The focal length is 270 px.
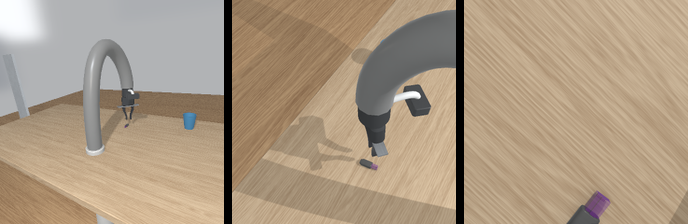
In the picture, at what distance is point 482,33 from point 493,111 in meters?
0.06

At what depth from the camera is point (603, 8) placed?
7.57 inches

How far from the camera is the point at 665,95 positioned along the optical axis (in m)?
0.20

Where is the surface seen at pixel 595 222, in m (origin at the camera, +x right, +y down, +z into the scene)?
(0.013, 0.078, 0.192)

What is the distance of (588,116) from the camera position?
19.7 cm

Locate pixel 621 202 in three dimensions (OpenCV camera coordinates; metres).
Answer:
(0.034, 0.068, 0.204)

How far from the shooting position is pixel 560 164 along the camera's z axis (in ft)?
0.65

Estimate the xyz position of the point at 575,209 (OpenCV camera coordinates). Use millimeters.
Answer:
(-1, 72, 202)

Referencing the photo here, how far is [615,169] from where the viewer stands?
0.662 feet

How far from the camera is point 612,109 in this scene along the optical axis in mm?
198

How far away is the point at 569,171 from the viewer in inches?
7.85

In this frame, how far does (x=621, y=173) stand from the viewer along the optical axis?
20.2cm

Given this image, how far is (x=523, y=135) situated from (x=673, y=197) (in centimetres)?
12.2

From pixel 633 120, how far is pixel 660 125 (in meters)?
0.02

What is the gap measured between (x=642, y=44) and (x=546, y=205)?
13.7cm

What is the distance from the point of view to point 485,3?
18.6cm
